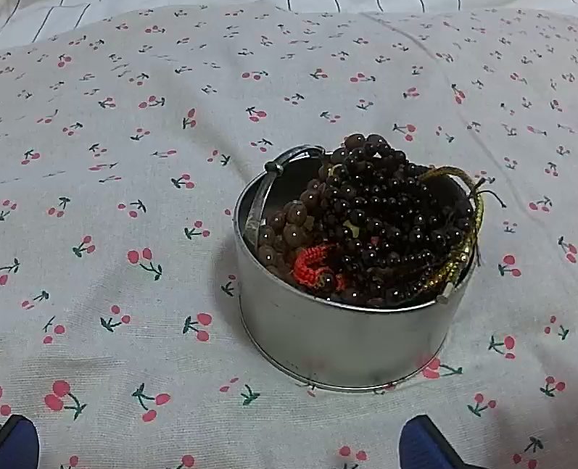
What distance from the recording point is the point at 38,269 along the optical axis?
18.4cm

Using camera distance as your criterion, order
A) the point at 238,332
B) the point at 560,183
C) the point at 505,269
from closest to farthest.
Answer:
the point at 238,332, the point at 505,269, the point at 560,183

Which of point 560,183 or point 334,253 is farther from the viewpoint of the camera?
point 560,183

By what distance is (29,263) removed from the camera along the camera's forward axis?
186 millimetres

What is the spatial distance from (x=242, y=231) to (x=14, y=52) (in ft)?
1.283

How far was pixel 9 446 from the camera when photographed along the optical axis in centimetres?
7.8

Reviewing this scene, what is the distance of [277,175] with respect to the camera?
176 mm

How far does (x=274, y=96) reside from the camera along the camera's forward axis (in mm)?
298

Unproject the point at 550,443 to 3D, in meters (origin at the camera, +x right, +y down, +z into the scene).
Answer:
(0.108, 0.077, 0.142)

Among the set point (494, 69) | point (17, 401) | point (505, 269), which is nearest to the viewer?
point (17, 401)

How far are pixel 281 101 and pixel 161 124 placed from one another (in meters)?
0.082

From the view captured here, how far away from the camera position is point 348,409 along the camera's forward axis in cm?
15.7

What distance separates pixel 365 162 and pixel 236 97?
0.139 meters

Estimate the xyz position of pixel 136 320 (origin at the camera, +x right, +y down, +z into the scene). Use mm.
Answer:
(-62, 35, 173)

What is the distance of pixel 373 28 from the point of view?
0.387 m

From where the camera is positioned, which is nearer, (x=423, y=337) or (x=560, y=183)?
(x=423, y=337)

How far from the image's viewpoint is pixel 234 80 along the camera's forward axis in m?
0.306

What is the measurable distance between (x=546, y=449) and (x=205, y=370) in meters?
0.141

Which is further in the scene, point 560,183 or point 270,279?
point 560,183

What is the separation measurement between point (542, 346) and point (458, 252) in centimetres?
8.0

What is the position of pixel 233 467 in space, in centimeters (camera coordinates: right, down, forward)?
(-1.7, 7.8, 13.5)

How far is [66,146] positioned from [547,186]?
1.015 ft

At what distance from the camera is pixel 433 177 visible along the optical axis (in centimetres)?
18.2
